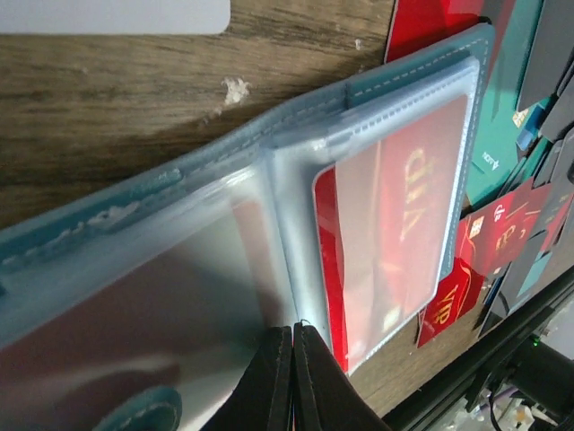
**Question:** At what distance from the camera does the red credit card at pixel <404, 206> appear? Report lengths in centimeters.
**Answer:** 9.7 centimetres.

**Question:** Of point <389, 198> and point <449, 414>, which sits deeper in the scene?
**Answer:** Point <449, 414>.

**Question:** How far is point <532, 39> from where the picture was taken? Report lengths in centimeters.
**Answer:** 12.4 centimetres.

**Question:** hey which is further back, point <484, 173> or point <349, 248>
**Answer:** Point <484, 173>.

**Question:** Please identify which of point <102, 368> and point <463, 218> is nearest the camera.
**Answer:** Point <102, 368>.

